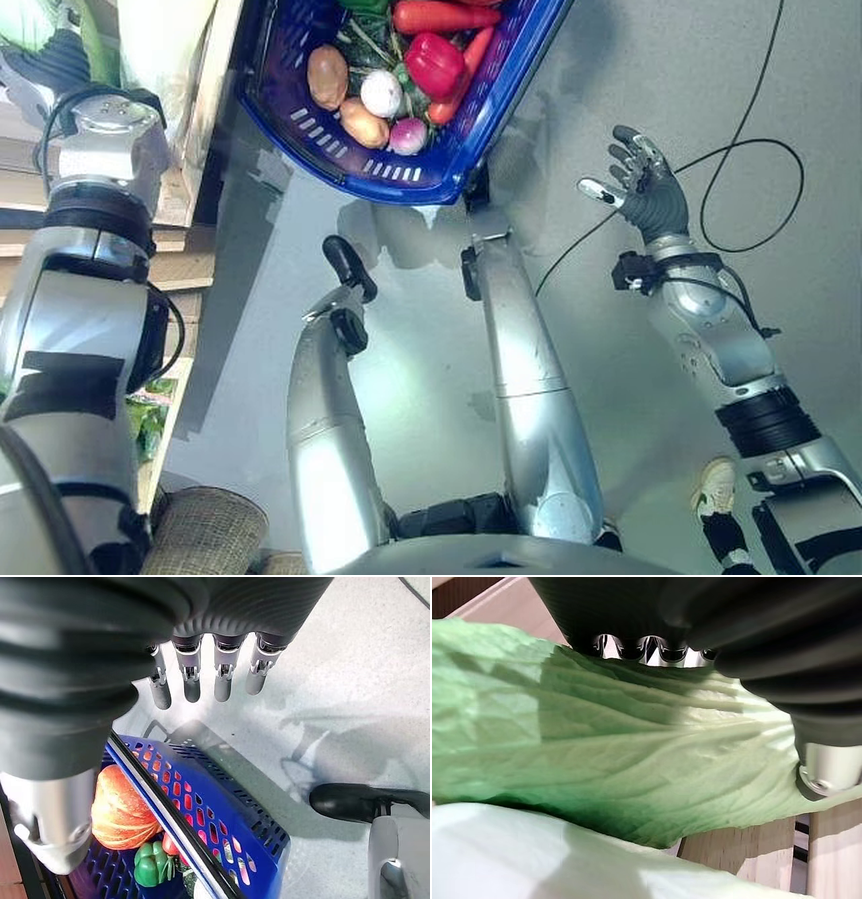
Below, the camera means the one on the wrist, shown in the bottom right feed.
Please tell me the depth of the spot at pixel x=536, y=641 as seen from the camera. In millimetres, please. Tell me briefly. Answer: Relative to the camera, the spot at pixel x=536, y=641 sits at a depth of 102 mm.
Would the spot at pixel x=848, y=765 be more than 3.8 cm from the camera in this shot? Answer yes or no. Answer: Yes.
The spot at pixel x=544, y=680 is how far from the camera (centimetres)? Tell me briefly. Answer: The depth of the spot at pixel x=544, y=680 is 9.1 cm.
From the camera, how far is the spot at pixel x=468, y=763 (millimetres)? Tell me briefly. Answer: From where the picture was taken, the spot at pixel x=468, y=763 is about 86 mm away.
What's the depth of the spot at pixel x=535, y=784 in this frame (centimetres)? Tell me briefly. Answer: The depth of the spot at pixel x=535, y=784 is 9.1 cm.
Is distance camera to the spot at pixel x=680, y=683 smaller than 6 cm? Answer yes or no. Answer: No.
